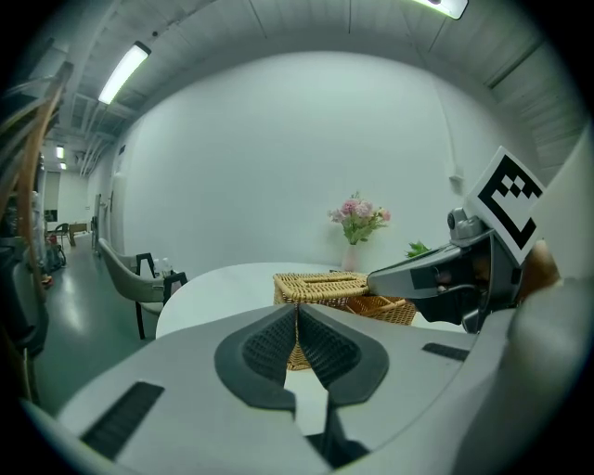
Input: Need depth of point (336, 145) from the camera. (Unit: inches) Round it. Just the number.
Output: 24
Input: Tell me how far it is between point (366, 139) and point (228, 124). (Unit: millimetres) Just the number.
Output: 816
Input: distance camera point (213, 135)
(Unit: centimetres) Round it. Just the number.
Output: 73
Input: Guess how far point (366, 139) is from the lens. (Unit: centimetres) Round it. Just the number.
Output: 58
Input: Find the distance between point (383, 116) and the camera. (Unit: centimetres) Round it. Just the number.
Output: 54
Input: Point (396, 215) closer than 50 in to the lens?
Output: yes
